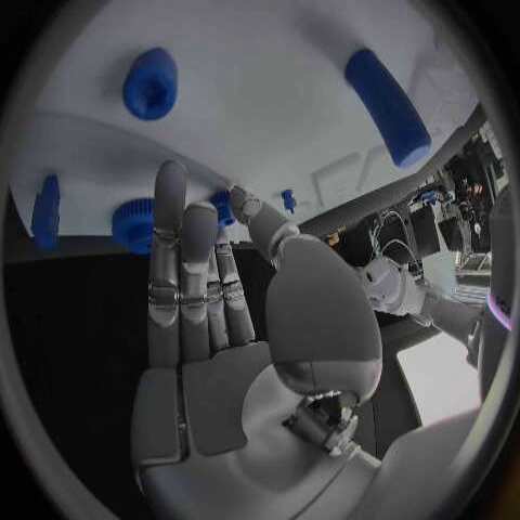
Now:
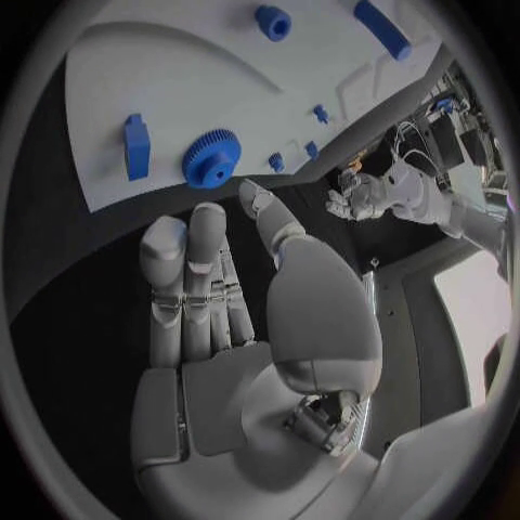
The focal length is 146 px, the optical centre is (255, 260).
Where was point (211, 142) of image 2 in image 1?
[138, 212]
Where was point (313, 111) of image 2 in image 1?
[281, 194]
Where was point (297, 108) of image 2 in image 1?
[258, 188]
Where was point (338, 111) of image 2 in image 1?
[313, 196]
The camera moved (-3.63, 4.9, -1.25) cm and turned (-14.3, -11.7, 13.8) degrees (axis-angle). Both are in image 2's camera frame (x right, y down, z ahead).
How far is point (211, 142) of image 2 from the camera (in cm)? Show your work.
In image 1: (138, 212)
Lens distortion: too large to triangulate
Estimated depth ≈ 10.4 cm
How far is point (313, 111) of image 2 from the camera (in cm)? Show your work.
In image 1: (281, 194)
Lens distortion: too large to triangulate
Estimated depth ≈ 14.1 cm
